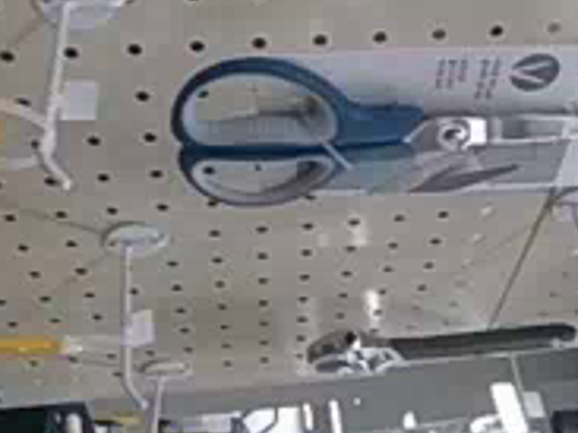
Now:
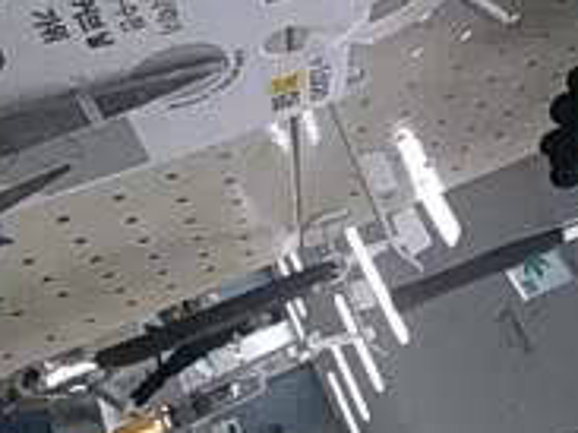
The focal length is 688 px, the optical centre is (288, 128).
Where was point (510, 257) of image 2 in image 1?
out of view
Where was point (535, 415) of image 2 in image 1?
out of view
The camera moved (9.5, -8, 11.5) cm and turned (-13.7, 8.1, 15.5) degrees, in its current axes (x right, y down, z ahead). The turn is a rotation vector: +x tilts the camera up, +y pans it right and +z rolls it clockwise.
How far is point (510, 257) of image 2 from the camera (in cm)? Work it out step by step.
Same point in image 1: out of view, so can't triangulate
Depth by eye ≈ 48.7 cm
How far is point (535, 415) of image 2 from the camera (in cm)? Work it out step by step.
Same point in image 1: out of view, so can't triangulate
Depth by eye ≈ 310.0 cm
